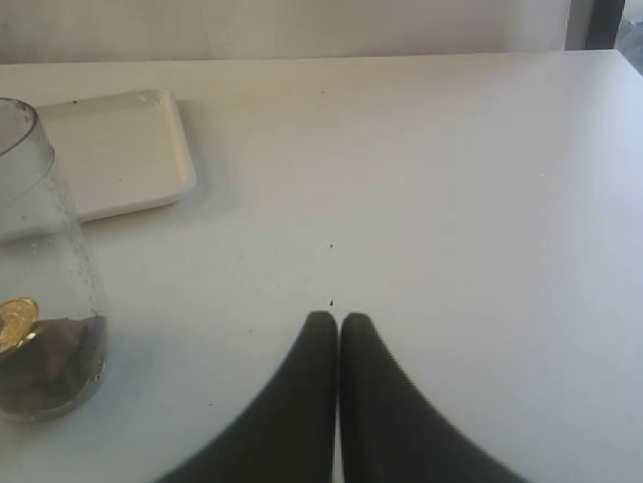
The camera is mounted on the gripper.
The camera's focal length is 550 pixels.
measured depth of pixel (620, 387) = 0.303 m
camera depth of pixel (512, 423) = 0.289 m
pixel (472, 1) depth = 0.659 m
